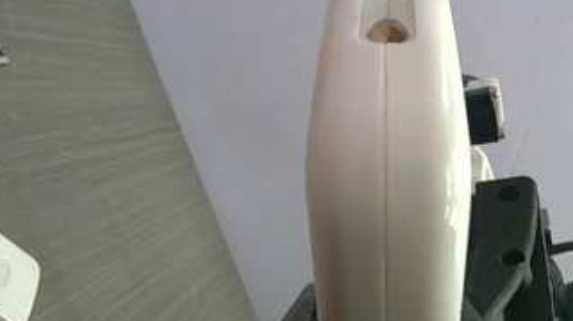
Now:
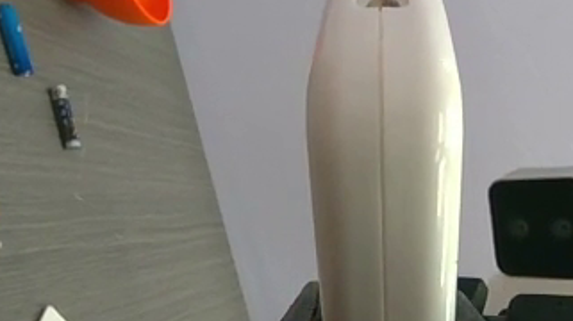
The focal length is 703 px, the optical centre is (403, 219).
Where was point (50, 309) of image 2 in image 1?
[0, 237]
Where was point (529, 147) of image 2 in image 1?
[488, 23]
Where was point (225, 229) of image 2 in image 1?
[183, 132]
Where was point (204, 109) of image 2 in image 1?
[145, 7]
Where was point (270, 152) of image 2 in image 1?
[220, 48]
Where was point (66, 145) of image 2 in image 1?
out of view
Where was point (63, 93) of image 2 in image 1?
out of view
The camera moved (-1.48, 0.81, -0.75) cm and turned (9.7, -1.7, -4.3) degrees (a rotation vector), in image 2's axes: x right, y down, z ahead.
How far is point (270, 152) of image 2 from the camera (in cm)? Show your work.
Same point in image 1: (220, 48)
Lens distortion: small
Without the rotation = (220, 48) rotated by (-9.7, 1.7, 4.3) degrees = (255, 159)
Shift in x = 255 - 270 = -15 px
Pixels from centre = 255 - 403 = -148 px
Depth = (focal length × move right - pixels from centre × move ahead) / shift = (703 × (-1.48) - (-148) × (-0.75)) / (-15) = (-1040.44 - 111) / (-15) = -1151.44 / (-15) = 76.8 cm
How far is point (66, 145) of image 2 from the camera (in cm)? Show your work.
Same point in image 1: out of view, so can't triangulate
Depth by eye ≈ 45.2 cm
